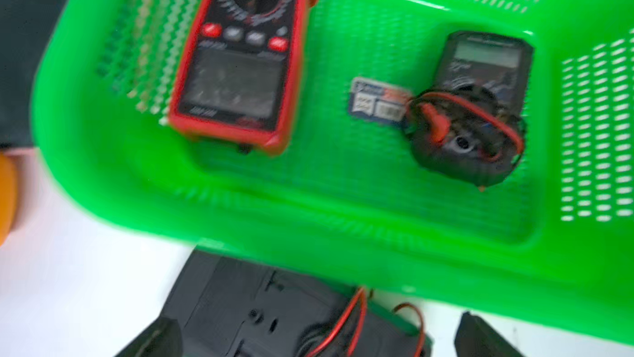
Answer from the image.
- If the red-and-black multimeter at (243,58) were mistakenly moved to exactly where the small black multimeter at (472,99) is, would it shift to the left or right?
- Right
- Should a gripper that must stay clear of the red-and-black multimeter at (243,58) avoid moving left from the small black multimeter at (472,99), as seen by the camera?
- Yes
